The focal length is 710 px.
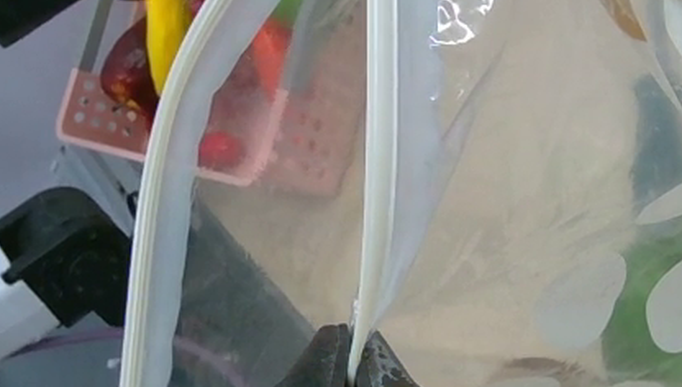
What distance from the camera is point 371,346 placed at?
11.9cm

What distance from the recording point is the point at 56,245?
46.0cm

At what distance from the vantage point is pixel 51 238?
46.4 cm

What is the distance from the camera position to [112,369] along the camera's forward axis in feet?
2.077

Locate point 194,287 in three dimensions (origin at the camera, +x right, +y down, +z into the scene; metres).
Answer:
(-0.119, 0.076, 0.585)

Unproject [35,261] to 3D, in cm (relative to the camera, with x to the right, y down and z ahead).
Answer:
(-19.2, 4.3, 45.4)

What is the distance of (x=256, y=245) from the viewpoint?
551 mm

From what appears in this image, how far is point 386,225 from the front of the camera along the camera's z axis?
115 mm

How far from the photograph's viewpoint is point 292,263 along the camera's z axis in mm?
521

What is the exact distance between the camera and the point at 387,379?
104 millimetres

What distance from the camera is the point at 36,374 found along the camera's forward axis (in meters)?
0.724
